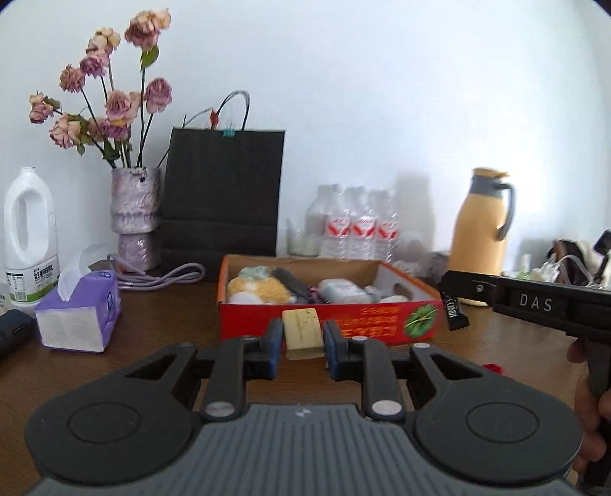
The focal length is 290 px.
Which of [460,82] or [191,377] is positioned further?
[460,82]

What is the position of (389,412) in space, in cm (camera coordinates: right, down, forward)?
(2.0, 3.7, 5.7)

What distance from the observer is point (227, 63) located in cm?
57.0

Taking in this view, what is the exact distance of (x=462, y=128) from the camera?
26.55 inches

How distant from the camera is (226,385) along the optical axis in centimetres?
6.8

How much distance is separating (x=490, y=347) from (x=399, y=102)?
0.613m

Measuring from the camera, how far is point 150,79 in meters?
0.550

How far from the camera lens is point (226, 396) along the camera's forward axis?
0.208ft

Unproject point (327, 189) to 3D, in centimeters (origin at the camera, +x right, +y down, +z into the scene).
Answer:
(5.5, -15.7, 67.1)

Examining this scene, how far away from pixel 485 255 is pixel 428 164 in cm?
30.0

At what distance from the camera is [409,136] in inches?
26.27

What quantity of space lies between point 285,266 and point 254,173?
0.640ft

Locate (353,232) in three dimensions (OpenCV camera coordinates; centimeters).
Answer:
(11.3, -5.2, 65.8)

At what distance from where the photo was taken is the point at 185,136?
517 millimetres

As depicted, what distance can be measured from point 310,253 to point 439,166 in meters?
0.433

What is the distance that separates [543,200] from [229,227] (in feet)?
3.493

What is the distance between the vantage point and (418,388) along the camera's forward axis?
78 millimetres

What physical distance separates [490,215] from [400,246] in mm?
239

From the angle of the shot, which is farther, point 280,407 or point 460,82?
point 460,82

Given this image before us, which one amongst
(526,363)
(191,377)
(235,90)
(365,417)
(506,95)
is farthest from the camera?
(506,95)

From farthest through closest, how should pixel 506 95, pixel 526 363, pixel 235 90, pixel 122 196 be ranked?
pixel 506 95 > pixel 235 90 > pixel 122 196 > pixel 526 363

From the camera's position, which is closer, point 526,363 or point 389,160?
point 526,363

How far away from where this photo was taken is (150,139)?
1.941 ft
